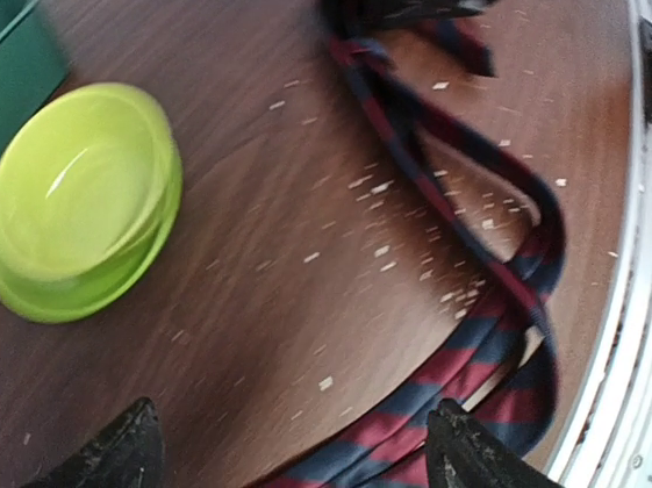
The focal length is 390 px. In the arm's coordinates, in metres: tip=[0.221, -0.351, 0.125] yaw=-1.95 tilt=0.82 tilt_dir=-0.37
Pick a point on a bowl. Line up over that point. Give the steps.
Bowl: pixel (77, 198)
Spot straight below the gripper: (296, 398)
Error right in the picture ≈ -0.138 m
Error up in the picture ≈ 0.112 m
Picture right, in the arm's axes = (cos(yaw), sin(yaw)) = (cos(-1.95), sin(-1.95)) = (-0.370, -0.929)
Picture up, in the arm's axes = (-sin(yaw), cos(yaw)) = (0.929, -0.370)
Move = error right × picture right + error up × picture up = -0.138 × (-0.370, -0.929) + 0.112 × (0.929, -0.370) = (0.155, 0.087) m
Target = tip + move = (0.221, -0.351) + (0.155, 0.087) = (0.376, -0.264) m
Distance to move = √(0.155² + 0.087²) = 0.178 m
Lined up before moving (within 0.02 m)? 0.178 ≥ 0.02, so no
